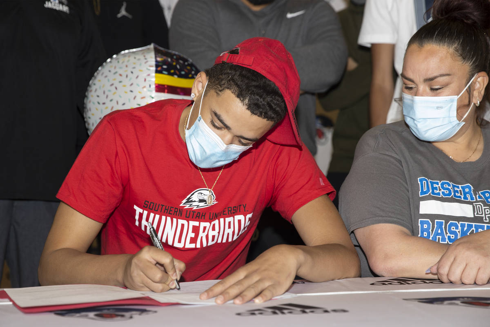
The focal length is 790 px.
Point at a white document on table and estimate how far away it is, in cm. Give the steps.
Location: (191, 293)
Endpoints: (141, 293), (294, 294)
Apparent size = sqrt((294 - 141)^2 + (294 - 293)^2) = 153 px
Real size: about 26.0 cm
Distance from the camera = focal length * real size / apparent size = 790 * 26.0 / 153 = 134.2 cm
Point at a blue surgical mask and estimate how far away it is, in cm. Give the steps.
Location: (208, 144)
Endpoints: (189, 113), (224, 164)
Apparent size = sqrt((224 - 189)^2 + (164 - 113)^2) = 62 px
Real size: about 12.3 cm
Distance from the camera = focal length * real size / apparent size = 790 * 12.3 / 62 = 156.7 cm
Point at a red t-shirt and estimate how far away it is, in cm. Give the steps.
Location: (178, 192)
Endpoints: (66, 176), (333, 196)
Apparent size = sqrt((333 - 66)^2 + (196 - 176)^2) = 268 px
Real size: about 54.9 cm
Distance from the camera = focal length * real size / apparent size = 790 * 54.9 / 268 = 161.8 cm
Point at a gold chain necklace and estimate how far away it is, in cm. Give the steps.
Location: (209, 189)
Endpoints: (185, 117), (212, 203)
Apparent size = sqrt((212 - 185)^2 + (203 - 117)^2) = 90 px
Real size: about 18.5 cm
Distance from the camera = focal length * real size / apparent size = 790 * 18.5 / 90 = 162.4 cm
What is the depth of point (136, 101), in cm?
183.5
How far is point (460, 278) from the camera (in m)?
1.464
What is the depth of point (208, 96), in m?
1.556
